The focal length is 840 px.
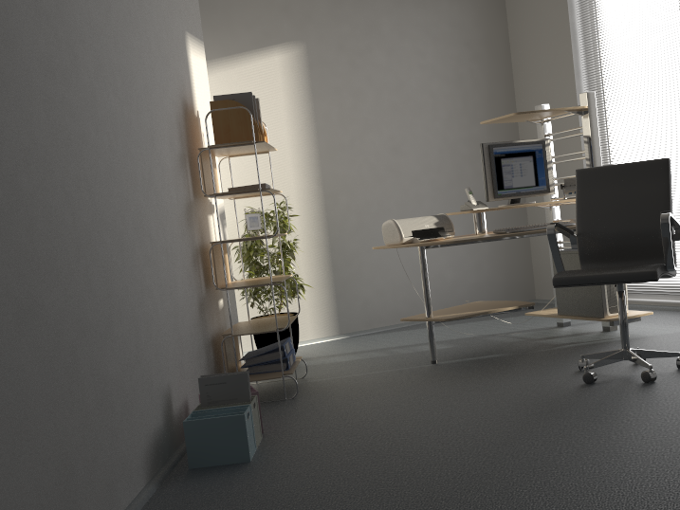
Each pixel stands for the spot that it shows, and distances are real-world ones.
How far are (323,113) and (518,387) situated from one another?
325 centimetres

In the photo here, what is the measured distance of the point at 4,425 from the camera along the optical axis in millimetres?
2067

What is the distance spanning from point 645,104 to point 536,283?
191 cm

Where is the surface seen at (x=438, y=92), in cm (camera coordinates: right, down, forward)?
(83, -137, 707)

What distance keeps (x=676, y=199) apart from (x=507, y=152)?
146 centimetres

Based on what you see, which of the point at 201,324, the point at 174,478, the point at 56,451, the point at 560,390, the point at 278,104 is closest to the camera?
the point at 56,451

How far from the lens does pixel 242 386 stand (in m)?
3.63

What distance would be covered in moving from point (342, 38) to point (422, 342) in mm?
2530

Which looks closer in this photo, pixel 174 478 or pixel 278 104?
pixel 174 478

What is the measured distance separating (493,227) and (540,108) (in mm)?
1684

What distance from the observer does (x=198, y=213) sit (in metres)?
4.63

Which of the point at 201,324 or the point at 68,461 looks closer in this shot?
the point at 68,461

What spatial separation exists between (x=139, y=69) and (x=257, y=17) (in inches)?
112

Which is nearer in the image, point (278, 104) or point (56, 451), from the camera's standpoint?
point (56, 451)

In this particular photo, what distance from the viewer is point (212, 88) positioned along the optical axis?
247 inches

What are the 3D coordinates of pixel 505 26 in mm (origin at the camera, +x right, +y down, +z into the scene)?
(1462, -2015, 7364)

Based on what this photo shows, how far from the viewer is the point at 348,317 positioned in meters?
6.69

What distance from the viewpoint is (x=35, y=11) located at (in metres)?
2.60

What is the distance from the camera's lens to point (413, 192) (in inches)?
274

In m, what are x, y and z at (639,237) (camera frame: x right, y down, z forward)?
(1.52, -0.09, 4.18)

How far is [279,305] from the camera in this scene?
5.89 meters

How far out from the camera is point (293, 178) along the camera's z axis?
21.4 feet

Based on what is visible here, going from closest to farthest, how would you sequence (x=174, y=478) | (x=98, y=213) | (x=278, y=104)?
(x=98, y=213)
(x=174, y=478)
(x=278, y=104)
